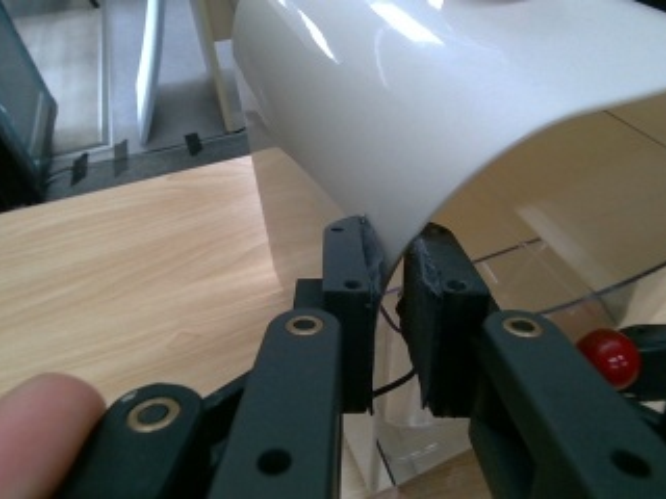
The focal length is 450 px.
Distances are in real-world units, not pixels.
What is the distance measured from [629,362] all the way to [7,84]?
1695mm

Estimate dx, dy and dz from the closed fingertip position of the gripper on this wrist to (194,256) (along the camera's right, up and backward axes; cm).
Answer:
(-11.8, 0.2, -23.9)

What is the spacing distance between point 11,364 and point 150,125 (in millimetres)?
1502

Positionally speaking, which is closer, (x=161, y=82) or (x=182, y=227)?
(x=182, y=227)

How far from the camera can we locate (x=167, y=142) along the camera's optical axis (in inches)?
61.39

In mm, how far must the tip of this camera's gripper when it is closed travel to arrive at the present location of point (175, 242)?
286

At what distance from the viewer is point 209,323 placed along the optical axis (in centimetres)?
30.9

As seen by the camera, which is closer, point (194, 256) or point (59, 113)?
point (194, 256)

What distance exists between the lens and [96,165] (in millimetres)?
1479

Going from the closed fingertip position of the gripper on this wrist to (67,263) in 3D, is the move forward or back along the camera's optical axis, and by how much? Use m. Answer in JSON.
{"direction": "forward", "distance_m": 0.240}

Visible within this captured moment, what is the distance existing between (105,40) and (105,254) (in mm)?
2263

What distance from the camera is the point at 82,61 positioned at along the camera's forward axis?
2.022 meters

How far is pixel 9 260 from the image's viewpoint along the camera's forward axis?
0.357 m

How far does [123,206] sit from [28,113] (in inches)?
53.72

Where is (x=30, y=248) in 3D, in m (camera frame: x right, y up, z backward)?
(-0.244, 0.001, -0.366)

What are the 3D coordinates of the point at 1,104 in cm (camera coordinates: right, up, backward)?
(-92.6, 40.4, -126.4)

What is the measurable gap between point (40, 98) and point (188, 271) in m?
1.599

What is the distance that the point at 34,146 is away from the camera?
1411mm

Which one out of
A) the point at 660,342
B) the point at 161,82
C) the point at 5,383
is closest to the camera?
the point at 660,342

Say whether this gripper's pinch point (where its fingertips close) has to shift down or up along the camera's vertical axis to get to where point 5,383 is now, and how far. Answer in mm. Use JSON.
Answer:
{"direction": "down", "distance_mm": 77}

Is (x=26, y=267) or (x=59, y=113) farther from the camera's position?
(x=59, y=113)

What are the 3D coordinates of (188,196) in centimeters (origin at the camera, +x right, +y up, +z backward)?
(-12.8, 4.7, -40.2)

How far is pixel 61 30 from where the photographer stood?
89.76 inches

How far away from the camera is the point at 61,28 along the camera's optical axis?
90.31 inches

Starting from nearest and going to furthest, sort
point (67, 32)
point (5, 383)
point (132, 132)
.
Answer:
1. point (5, 383)
2. point (132, 132)
3. point (67, 32)

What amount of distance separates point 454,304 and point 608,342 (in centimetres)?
7.2

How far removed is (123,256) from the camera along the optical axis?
356 millimetres
